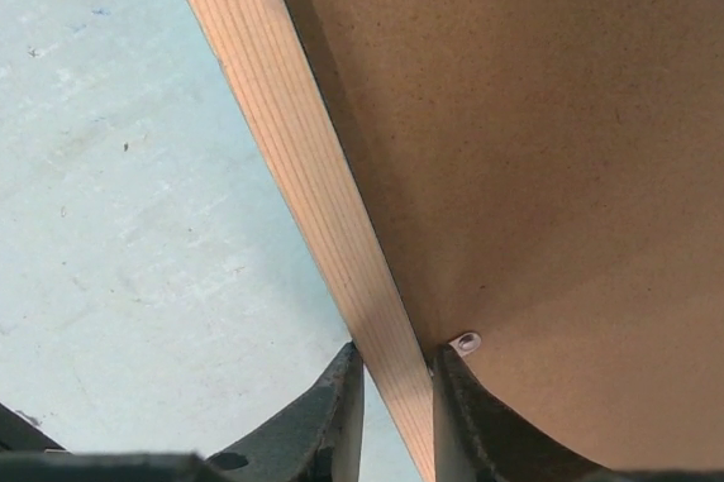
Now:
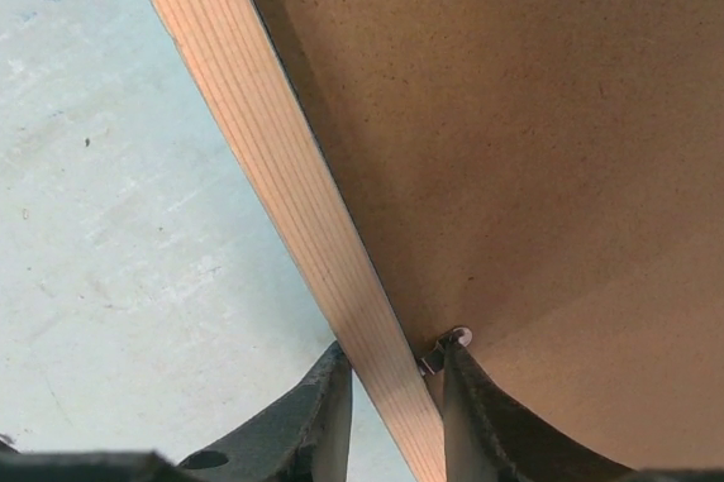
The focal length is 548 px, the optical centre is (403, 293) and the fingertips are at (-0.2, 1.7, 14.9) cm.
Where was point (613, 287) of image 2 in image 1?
[619, 304]
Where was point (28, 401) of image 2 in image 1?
[55, 387]
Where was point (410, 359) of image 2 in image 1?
[421, 361]
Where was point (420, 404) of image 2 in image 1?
[428, 403]
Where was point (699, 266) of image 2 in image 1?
[704, 288]
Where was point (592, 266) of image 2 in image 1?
[599, 279]
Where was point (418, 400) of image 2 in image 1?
[426, 399]
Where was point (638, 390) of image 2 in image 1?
[636, 400]
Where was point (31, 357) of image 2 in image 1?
[60, 345]
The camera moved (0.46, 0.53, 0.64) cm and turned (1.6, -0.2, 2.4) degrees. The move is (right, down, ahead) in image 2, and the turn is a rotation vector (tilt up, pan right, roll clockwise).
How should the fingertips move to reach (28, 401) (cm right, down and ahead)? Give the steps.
Same point in image 1: (55, 387)
Lens distortion: small
Without the rotation = (55, 387) rotated by (-1.6, 0.2, -2.4) degrees = (60, 417)
Disparity in x = 60 - 28 = 32 px
Pixels from centre = 60 - 403 = -343 px
Depth = (focal length · move right - pixels from centre · move ahead) / disparity = (548 · 0.46 - (-343) · 0.64) / 32 = (252.08 - (-219.52)) / 32 = 471.6 / 32 = 14.7 cm
Right of the camera ≈ -10.2 cm
Down from the camera ≈ 3.0 cm
From the fingertips = (right, down, depth) - fingertips = (-10.2, 3.0, 14.7) - (-0.2, 1.7, 14.9) = (-10.0, 1.3, -0.2) cm
Between the fingers? no
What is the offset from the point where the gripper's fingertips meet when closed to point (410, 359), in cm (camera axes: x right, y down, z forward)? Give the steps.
Same point in image 1: (421, 361)
Lens distortion: small
Without the rotation = (421, 361) rotated by (-1.6, 0.2, -2.4) degrees = (426, 376)
Disparity in y = 376 - 359 = 17 px
Pixels from centre = 376 - 293 = 83 px
Depth = (focal length · move down - pixels from centre · move ahead) / disparity = (548 · 0.53 - 83 · 0.64) / 17 = (290.44 - 53.12) / 17 = 237.32 / 17 = 14.0 cm
Right of the camera = (x - centre x) · depth / focal length = (410 - 403) · 14.0 / 548 = 0.2 cm
Down from the camera = (y - centre y) · depth / focal length = (359 - 293) · 14.0 / 548 = 1.7 cm
From the fingertips = (right, down, depth) - fingertips = (0.2, 1.7, 14.0) - (-0.2, 1.7, 14.9) = (0.4, 0.0, -0.9) cm
Between the fingers? yes
